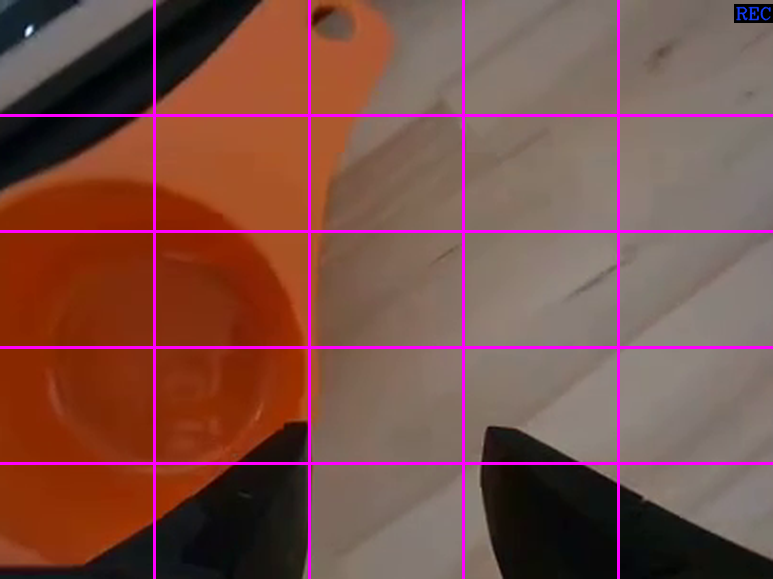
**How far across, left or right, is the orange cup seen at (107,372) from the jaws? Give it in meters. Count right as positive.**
-0.076

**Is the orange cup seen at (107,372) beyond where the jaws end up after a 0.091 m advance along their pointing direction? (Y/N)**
N.

